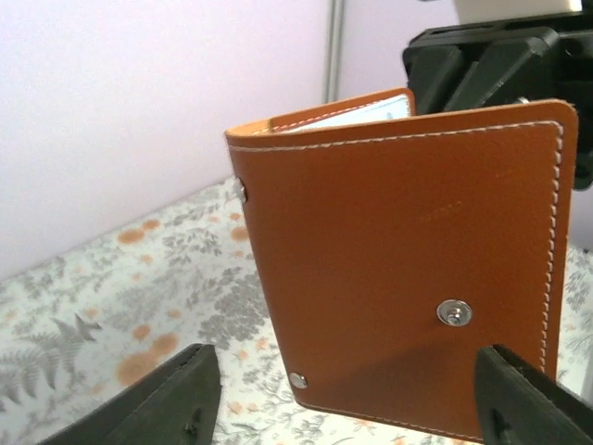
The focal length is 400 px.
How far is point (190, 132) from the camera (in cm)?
71.7
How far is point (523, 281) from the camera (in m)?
0.10
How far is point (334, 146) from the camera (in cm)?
9.6
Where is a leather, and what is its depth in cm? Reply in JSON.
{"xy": [406, 210], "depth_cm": 9.9}
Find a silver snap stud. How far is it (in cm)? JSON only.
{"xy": [455, 312], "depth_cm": 10.9}
